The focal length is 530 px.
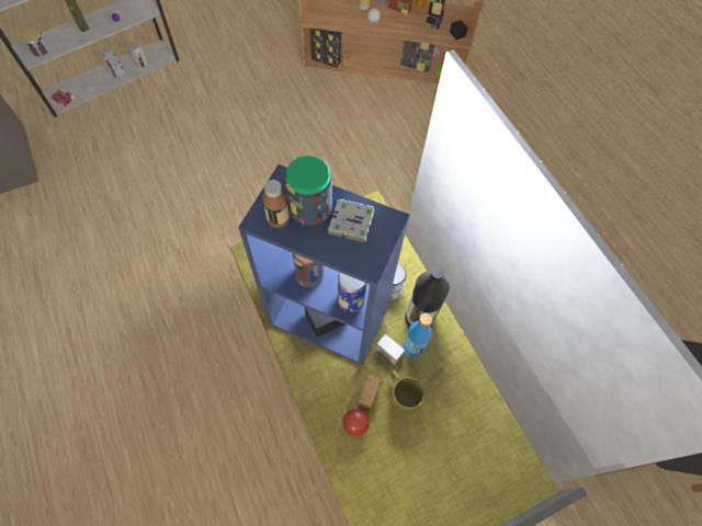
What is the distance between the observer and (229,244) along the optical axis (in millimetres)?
2450

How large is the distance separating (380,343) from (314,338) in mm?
191

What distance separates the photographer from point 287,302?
5.099 feet

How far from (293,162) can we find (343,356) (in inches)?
27.68

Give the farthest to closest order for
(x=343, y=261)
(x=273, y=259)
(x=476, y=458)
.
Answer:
(x=476, y=458) → (x=273, y=259) → (x=343, y=261)

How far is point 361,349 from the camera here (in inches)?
53.90

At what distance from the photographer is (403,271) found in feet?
4.945

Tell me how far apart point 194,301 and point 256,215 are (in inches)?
54.26

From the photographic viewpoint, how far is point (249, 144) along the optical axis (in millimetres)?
2721

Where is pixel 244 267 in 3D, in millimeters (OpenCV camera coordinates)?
(-329, 15, 1619)

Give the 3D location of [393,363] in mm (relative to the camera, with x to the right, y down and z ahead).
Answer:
(120, 285, 1495)

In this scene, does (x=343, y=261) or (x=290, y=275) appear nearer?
(x=343, y=261)

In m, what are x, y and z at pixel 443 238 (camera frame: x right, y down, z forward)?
(0.321, -0.086, 1.823)

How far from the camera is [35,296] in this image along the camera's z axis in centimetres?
230.6

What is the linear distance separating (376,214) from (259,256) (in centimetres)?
29.7

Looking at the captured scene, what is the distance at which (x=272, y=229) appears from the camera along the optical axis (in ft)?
3.429

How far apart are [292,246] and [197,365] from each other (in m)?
1.352

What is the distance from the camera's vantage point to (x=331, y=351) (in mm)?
1502

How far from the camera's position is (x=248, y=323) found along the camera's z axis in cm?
227.7

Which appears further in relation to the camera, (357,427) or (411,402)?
(411,402)

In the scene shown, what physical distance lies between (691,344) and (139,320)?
2.133m

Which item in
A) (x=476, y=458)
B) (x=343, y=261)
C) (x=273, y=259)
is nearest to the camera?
(x=343, y=261)
